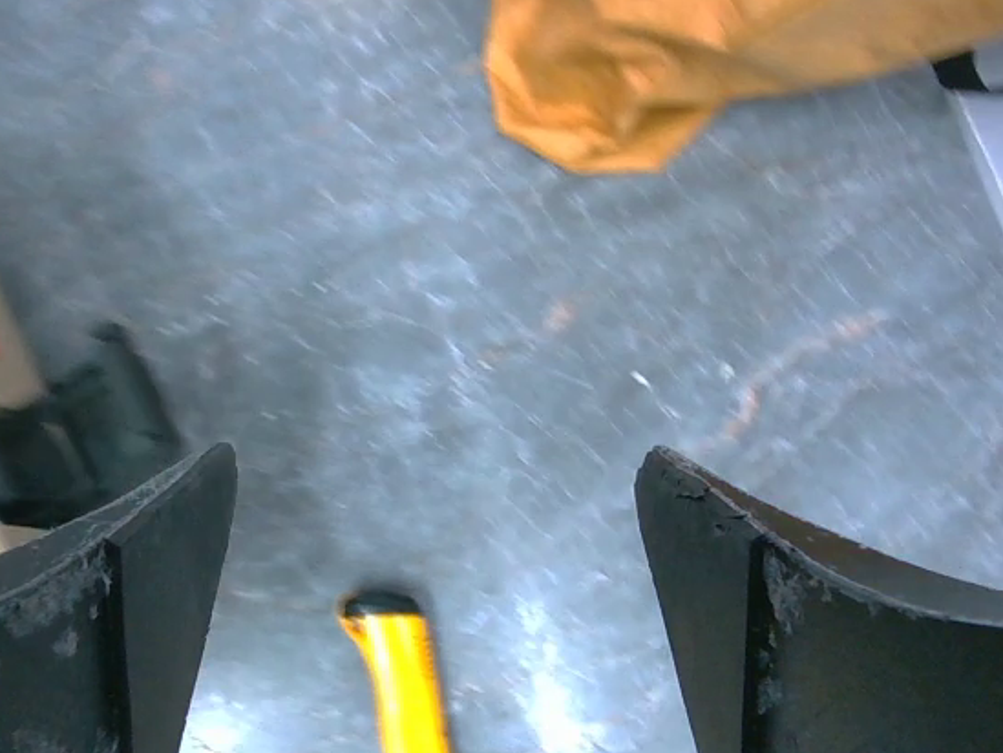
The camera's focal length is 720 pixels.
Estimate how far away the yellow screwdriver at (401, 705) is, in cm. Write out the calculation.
Actual size ≈ 3.1 cm
Edge pixels: (376, 713), (439, 694)
Size in pixels = √((439 − 376)² + (713 − 694)²) = 66 px
Distance from the camera = focal length × actual size / size in pixels = 720 × 3.1 / 66 = 33.8 cm
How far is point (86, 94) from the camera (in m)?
0.43
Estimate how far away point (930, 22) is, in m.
0.29
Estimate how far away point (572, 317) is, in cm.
40.0
